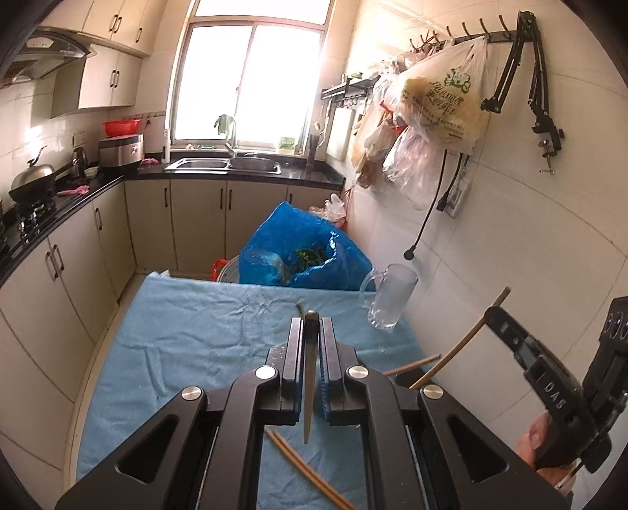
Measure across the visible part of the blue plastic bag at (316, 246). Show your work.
Physical size ≈ 40.5 cm
Edge pixels: (247, 241), (361, 250)
Apparent size = √((361 - 247)² + (250 - 241)²) = 114 px
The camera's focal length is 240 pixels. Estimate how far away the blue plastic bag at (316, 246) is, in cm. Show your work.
Depth = focal length · physical size / apparent size = 240 · 40.5 / 114 = 85.3 cm
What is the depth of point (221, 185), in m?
1.321
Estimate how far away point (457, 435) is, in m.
0.049
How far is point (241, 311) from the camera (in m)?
0.534
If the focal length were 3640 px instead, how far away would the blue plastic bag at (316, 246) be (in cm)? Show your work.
Depth = focal length · physical size / apparent size = 3640 · 40.5 / 114 = 1293.2 cm
